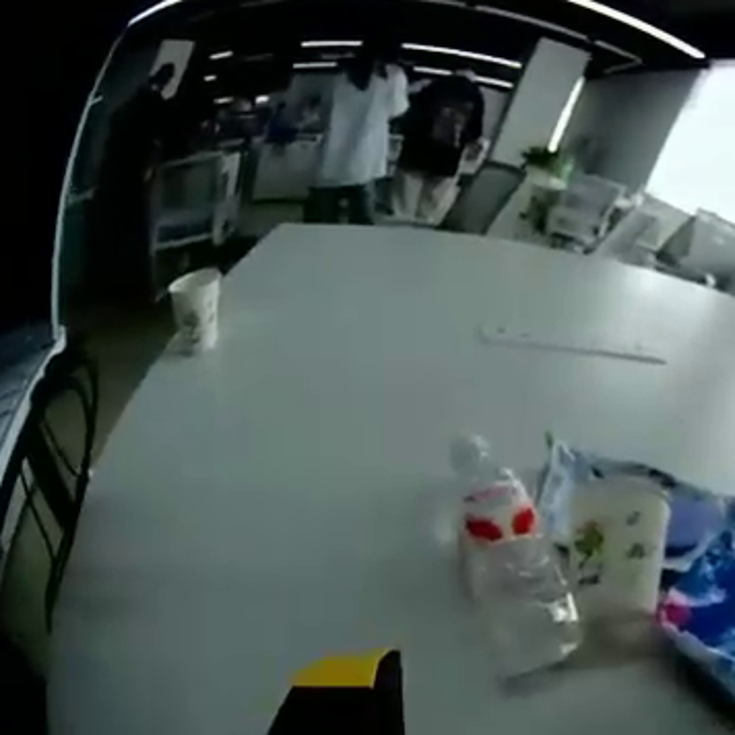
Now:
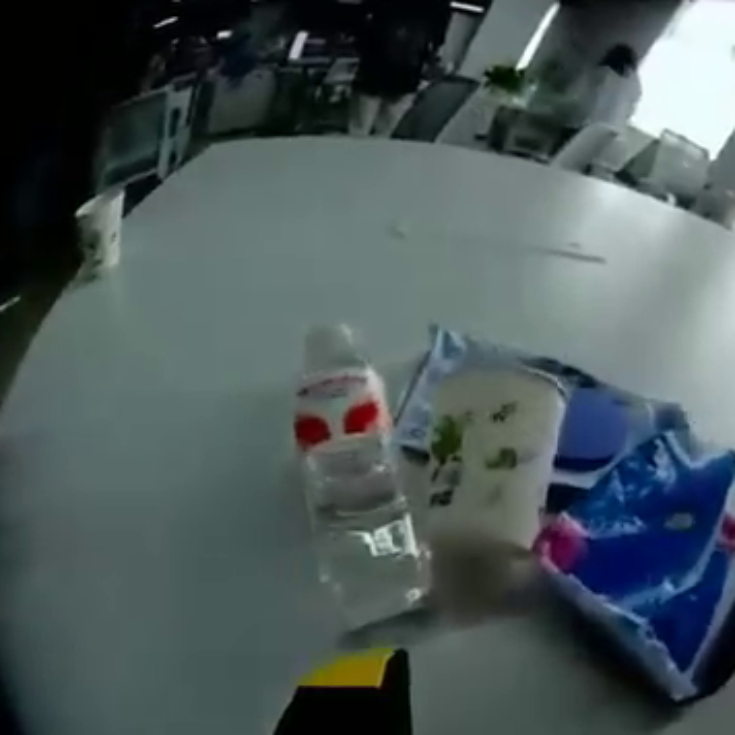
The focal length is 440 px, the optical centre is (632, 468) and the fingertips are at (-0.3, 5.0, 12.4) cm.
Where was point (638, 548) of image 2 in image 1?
[725, 611]
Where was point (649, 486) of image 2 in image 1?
[729, 564]
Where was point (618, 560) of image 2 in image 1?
[712, 621]
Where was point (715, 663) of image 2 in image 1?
out of view
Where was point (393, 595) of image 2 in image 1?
[550, 648]
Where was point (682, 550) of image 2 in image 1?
out of view
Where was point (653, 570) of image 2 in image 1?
out of view
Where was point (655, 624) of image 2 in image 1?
out of view
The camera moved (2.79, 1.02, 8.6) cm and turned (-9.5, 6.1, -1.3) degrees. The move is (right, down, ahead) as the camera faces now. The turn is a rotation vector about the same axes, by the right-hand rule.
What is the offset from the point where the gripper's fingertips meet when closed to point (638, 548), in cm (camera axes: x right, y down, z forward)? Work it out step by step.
In image 1: (725, 611)
Lens distortion: too large to triangulate
Estimated depth ≈ 21.7 cm
Right of the camera = (x - centre x) * depth / focal length = (638 - 632) * 21.7 / 440 = 0.3 cm
Down from the camera = (y - centre y) * depth / focal length = (548 - 468) * 21.7 / 440 = 3.9 cm
Offset = (right, down, depth) - fingertips = (0.3, 3.9, 21.7) - (-0.3, 5.0, 12.4) = (0.6, -1.1, 9.3) cm
Would closing now pinch that exact spot? no
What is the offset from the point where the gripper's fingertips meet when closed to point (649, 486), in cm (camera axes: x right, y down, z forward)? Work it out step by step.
In image 1: (729, 564)
Lens distortion: too large to triangulate
Estimated depth ≈ 24.8 cm
Right of the camera = (x - centre x) * depth / focal length = (649 - 632) * 24.8 / 440 = 1.0 cm
Down from the camera = (y - centre y) * depth / focal length = (486 - 468) * 24.8 / 440 = 1.0 cm
Offset = (right, down, depth) - fingertips = (1.0, 1.0, 24.8) - (-0.3, 5.0, 12.4) = (1.3, -4.0, 12.4) cm
Would closing now pinch that exact spot? no
